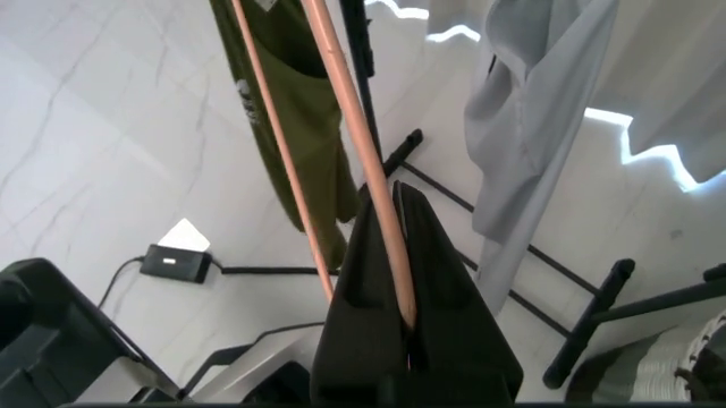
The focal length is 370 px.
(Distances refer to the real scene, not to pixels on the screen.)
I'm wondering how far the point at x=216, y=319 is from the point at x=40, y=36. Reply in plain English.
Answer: About 1.7 m.
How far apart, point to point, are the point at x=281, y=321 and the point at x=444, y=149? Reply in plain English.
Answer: Just about 0.8 m.
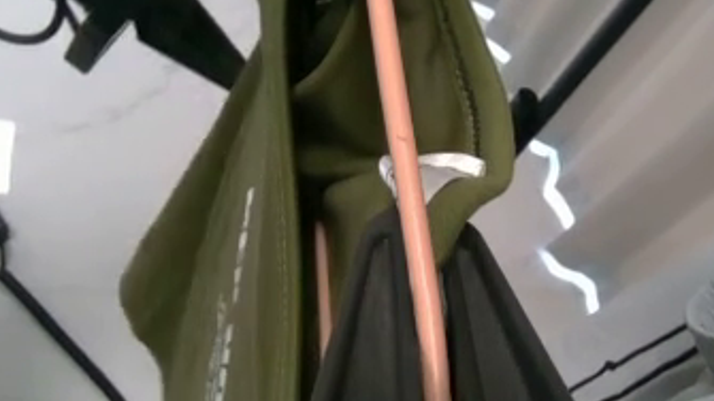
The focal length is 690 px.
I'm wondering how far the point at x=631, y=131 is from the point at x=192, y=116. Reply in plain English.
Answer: About 0.9 m.
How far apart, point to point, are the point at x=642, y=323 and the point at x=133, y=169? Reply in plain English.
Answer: Just about 1.1 m.
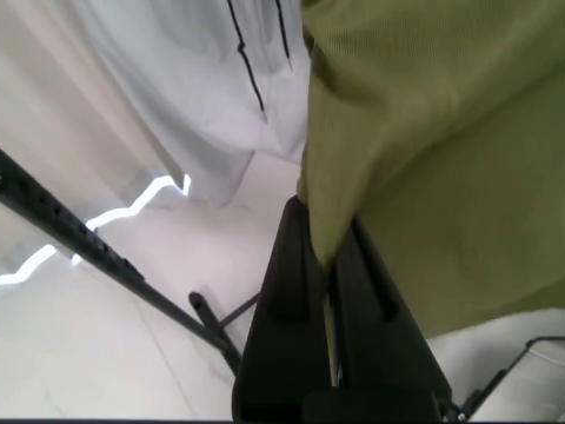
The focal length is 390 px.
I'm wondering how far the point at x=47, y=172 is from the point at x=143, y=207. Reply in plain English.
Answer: About 0.3 m.
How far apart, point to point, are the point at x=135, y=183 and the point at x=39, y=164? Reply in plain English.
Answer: Just about 0.3 m.
